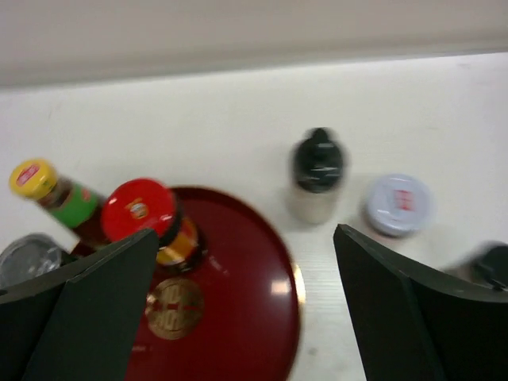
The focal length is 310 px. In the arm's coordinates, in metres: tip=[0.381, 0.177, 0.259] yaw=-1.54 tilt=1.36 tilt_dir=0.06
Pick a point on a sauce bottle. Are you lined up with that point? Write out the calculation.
Sauce bottle: pixel (73, 204)
Where the gripper would land if lowered straight down: (276, 305)
Gap right in the image ≈ -0.159 m
Gap up in the image ≈ 0.063 m
Image right, in the arm's axes = (cos(yaw), sin(yaw)) = (cos(-1.54), sin(-1.54)) = (0.031, -1.000)
Image up, in the arm's axes = (-sin(yaw), cos(yaw)) = (1.000, 0.031)
Move = gap right * image right + gap up * image up = -0.159 * (0.031, -1.000) + 0.063 * (1.000, 0.031) = (0.058, 0.161) m
New position = tip + move = (0.381, 0.177) + (0.058, 0.161) = (0.439, 0.338) m
Distance to move = sqrt(0.058^2 + 0.161^2) = 0.171 m
Lined up (within 0.02 m)? 0.171 >= 0.02, so no
